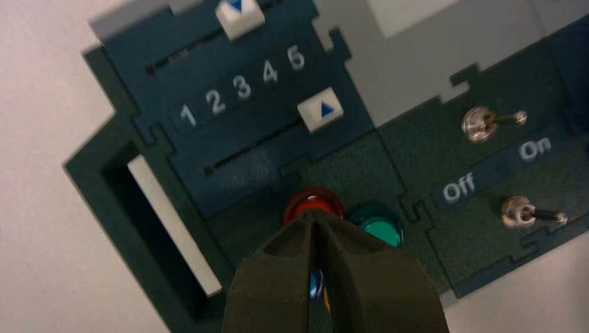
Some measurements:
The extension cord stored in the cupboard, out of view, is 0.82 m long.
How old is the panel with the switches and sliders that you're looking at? I can't tell the panel's age from this photo.
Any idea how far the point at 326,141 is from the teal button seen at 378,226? 2.0 inches.
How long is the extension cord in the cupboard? The extension cord is 0.82 m long.
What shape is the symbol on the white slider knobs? A triangle
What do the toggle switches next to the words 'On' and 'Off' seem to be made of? Shiny metal
